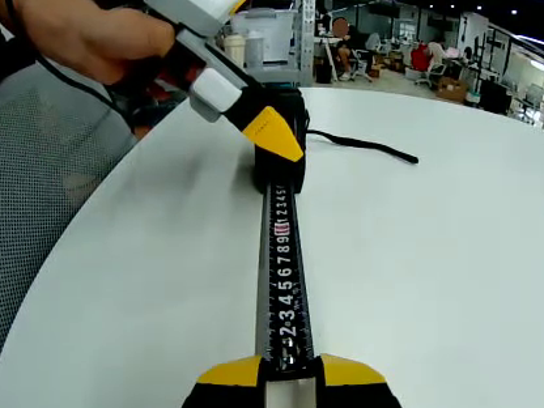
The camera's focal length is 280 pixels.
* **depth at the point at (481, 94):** 3.177 m
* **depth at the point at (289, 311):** 0.136 m
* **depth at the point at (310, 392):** 0.109 m
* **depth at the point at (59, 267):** 0.180 m
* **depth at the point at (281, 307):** 0.139 m
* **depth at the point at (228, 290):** 0.164 m
